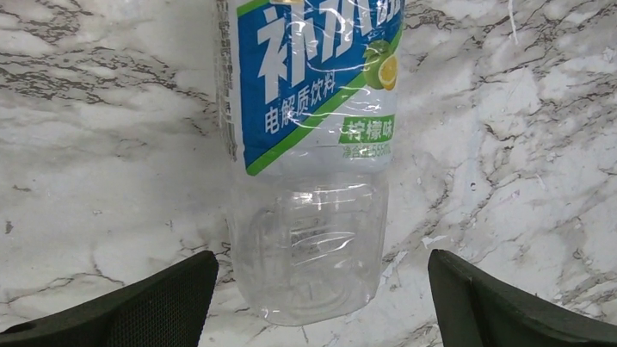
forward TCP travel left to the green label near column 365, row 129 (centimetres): 2.0
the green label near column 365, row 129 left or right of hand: right
